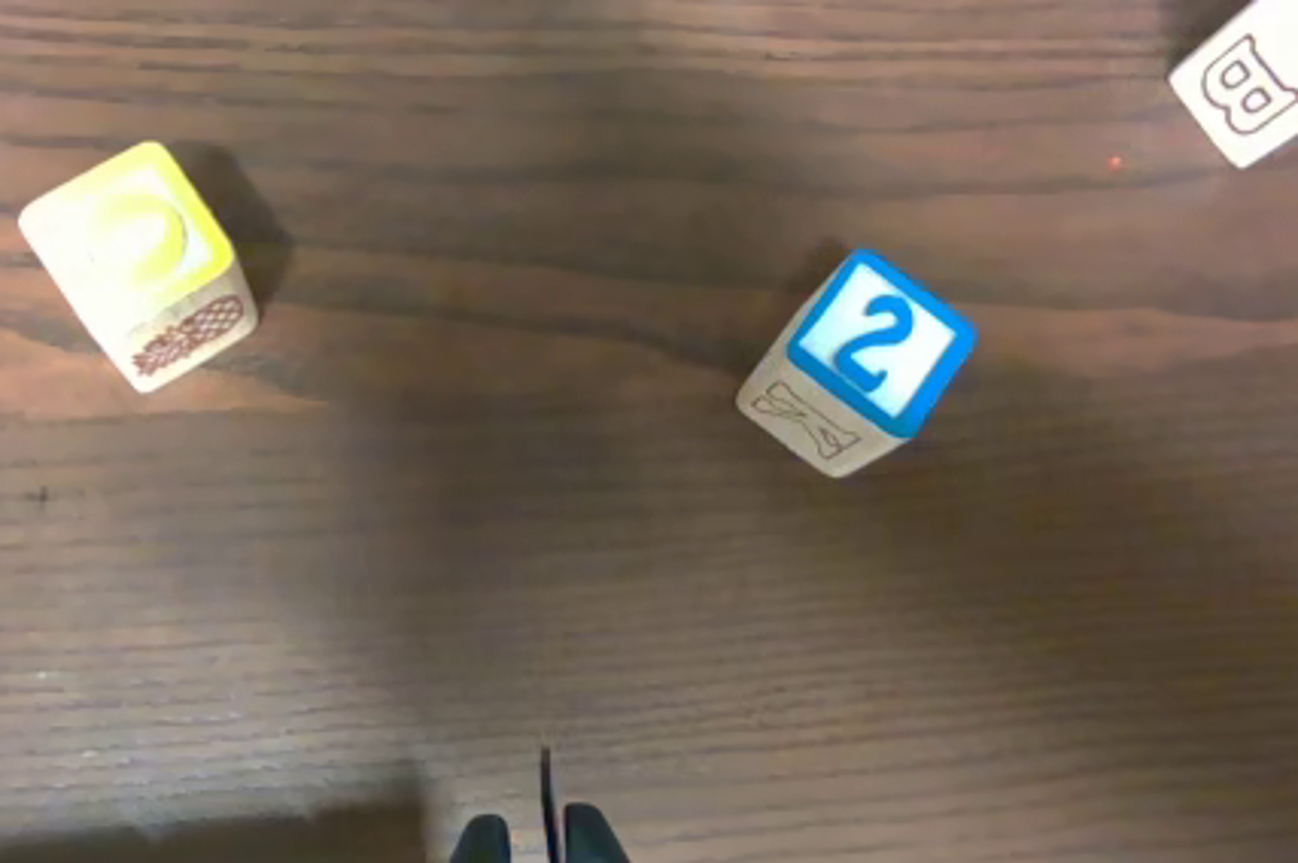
* **the pale-sided cube at (x=120, y=229) real width (cm):** 2.9
* **distance from camera to the pale-sided cube at (x=120, y=229) (cm):** 17.7
